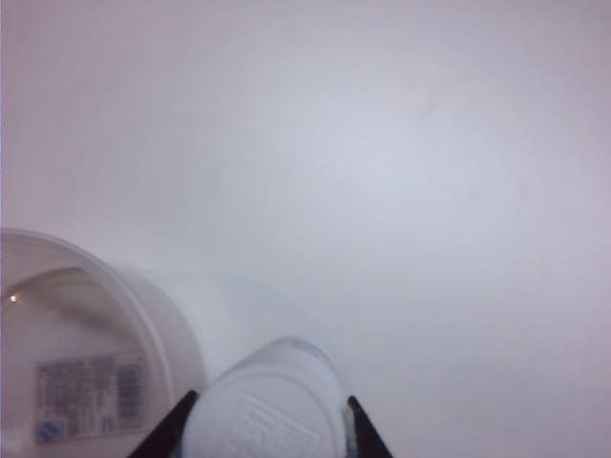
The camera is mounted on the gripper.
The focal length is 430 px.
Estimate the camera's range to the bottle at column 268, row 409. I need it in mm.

about 95 mm

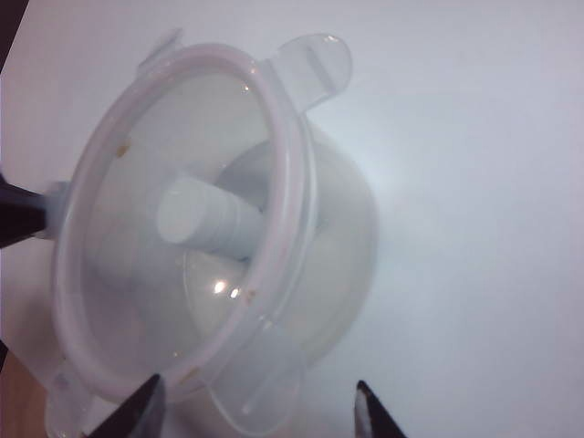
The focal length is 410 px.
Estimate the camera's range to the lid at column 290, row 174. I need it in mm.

about 138 mm

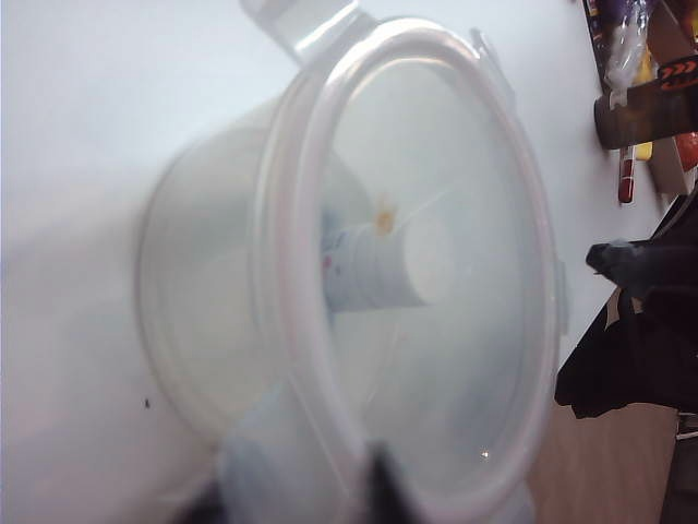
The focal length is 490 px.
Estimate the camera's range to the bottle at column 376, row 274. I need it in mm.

about 172 mm

